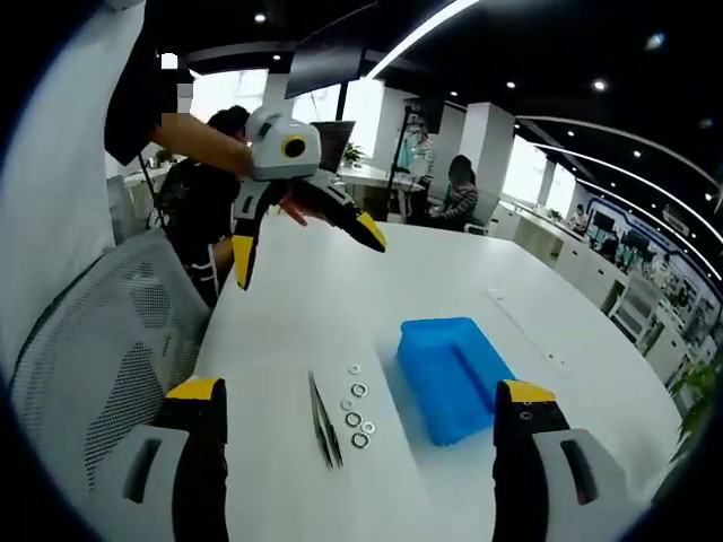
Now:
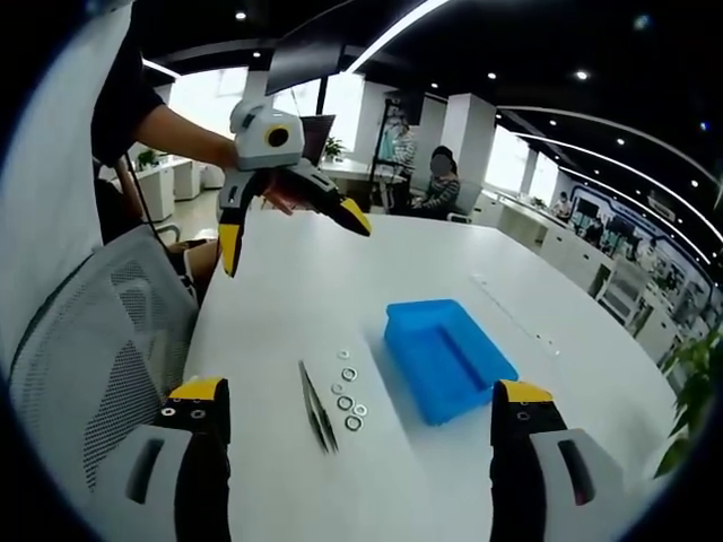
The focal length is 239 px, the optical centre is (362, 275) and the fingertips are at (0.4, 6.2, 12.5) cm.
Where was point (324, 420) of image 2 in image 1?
[331, 435]
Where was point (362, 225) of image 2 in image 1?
[377, 240]
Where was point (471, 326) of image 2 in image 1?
[484, 345]
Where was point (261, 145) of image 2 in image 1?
[277, 155]
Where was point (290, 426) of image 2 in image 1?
[295, 437]
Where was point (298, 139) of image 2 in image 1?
[315, 150]
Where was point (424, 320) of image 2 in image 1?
[438, 337]
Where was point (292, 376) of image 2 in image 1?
[300, 387]
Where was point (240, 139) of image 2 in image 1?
[256, 148]
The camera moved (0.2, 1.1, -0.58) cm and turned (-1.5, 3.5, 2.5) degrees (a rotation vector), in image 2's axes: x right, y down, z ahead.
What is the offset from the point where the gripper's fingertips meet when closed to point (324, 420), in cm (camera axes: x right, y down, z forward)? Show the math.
Same point in image 1: (331, 435)
Lens distortion: too large to triangulate
Depth by eye ~ 21.3 cm
Right of the camera ~ -3.9 cm
Down from the camera ~ 15.0 cm
From the fingertips = (right, down, depth) - fingertips = (-3.9, 15.0, 21.3) - (0.4, 6.2, 12.5) = (-4.3, 8.8, 8.8) cm
Between the fingers? no
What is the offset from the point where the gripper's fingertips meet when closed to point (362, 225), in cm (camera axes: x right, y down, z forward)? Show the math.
Same point in image 1: (377, 240)
Lens distortion: small
Corrected for the turn = (377, 240) rotated by (1.5, -3.5, -2.5) degrees = (361, 233)
Shift in y = 233 - 225 = 8 px, too small to triangulate
Depth by eye ~ 23.7 cm
Right of the camera ~ -0.1 cm
Down from the camera ~ -5.1 cm
From the fingertips = (right, down, depth) - fingertips = (-0.1, -5.1, 23.7) - (0.4, 6.2, 12.5) = (-0.5, -11.3, 11.2) cm
Between the fingers? no
